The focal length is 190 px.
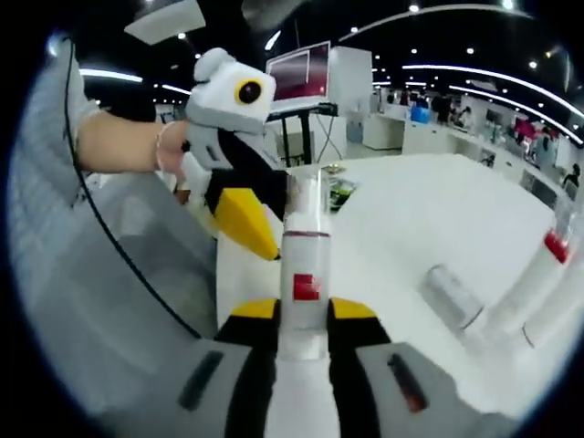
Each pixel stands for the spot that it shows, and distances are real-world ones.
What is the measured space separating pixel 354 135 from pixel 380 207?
409.3 centimetres

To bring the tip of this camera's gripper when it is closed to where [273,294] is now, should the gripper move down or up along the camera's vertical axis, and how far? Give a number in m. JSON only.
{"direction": "down", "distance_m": 0.033}

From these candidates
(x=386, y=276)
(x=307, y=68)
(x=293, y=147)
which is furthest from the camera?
(x=293, y=147)

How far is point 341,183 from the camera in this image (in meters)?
0.43

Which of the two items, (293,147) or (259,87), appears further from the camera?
(293,147)

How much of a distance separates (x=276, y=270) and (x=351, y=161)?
0.47m

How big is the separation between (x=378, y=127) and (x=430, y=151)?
132.6 cm

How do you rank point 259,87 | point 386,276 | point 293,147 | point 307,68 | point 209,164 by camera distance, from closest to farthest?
point 209,164 < point 259,87 < point 386,276 < point 307,68 < point 293,147

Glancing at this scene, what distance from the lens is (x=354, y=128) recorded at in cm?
383.3

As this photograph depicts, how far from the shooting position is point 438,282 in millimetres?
160

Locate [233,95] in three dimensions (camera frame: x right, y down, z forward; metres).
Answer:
(-0.057, -0.099, 0.129)

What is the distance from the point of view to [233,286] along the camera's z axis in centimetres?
20.6

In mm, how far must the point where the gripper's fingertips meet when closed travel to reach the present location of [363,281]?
99

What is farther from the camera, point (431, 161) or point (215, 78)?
point (431, 161)

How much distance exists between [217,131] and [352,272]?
0.691 ft

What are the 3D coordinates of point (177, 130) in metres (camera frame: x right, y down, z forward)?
(-0.130, -0.088, 0.154)

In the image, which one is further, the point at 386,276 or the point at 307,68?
the point at 307,68

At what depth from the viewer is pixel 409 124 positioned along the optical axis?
237.4 cm

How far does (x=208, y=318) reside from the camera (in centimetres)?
18.1

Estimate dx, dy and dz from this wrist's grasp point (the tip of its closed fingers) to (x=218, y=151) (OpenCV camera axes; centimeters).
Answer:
(-7.4, -10.2, 0.1)

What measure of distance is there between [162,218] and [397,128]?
3.99 meters

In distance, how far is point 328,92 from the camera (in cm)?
54.9

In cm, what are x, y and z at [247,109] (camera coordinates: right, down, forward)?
(-5.0, -9.5, 15.0)

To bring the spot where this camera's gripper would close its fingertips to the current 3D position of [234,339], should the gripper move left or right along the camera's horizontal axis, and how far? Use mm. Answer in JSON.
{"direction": "left", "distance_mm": 38}

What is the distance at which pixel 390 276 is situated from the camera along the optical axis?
0.676ft

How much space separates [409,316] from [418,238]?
138mm

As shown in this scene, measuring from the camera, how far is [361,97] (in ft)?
12.24
